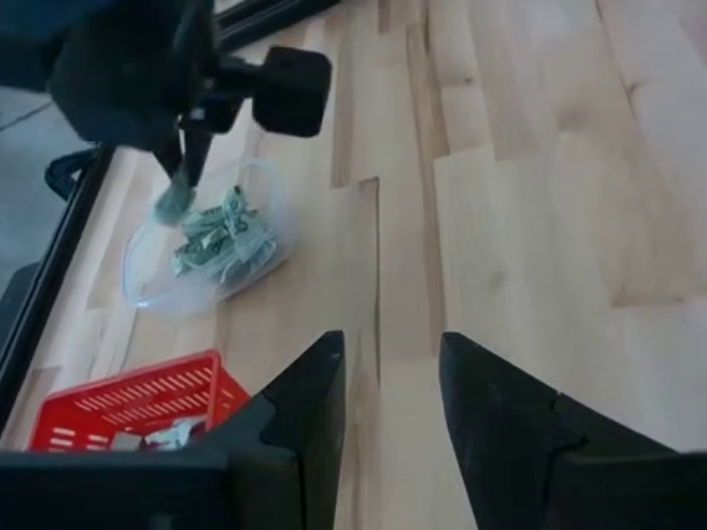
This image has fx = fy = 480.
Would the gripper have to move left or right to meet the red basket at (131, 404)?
left
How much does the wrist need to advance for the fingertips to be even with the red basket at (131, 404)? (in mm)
174 mm
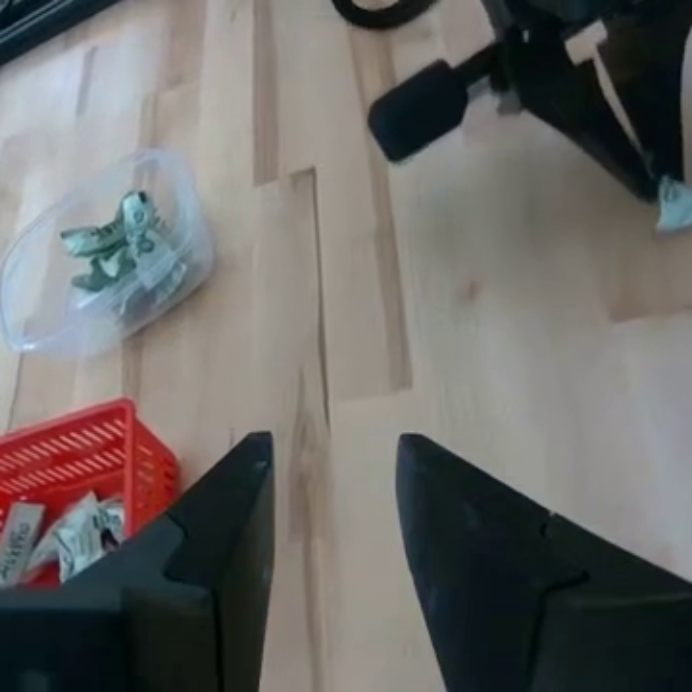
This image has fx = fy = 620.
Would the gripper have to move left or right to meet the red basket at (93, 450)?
left
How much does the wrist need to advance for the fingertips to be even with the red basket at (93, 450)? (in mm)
197 mm
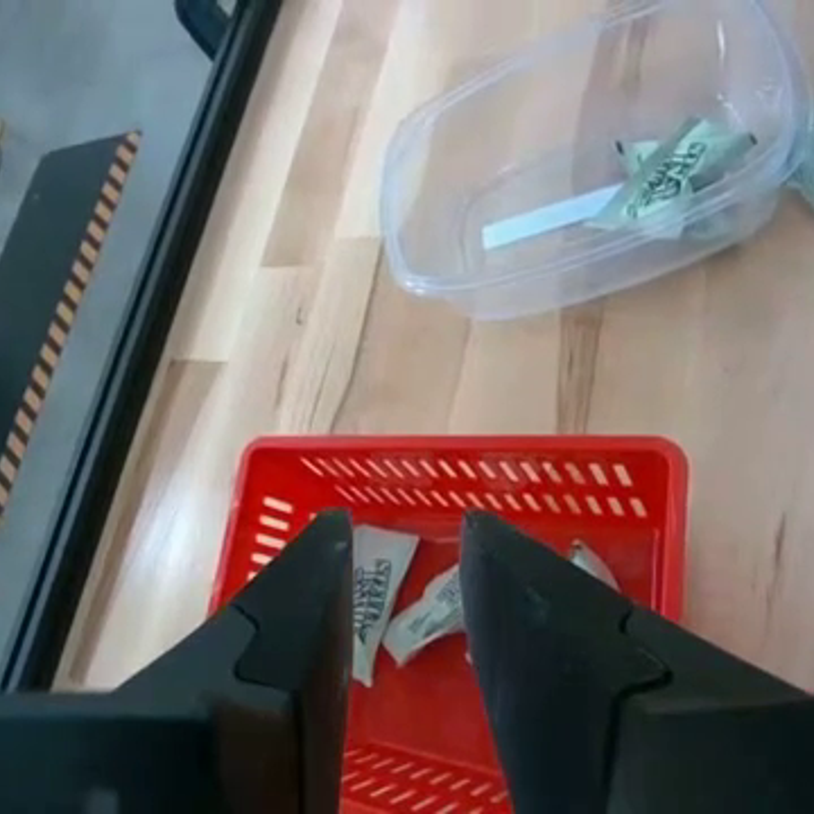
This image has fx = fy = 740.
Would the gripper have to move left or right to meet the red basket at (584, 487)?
right
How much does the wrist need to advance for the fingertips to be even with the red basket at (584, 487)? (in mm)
110 mm
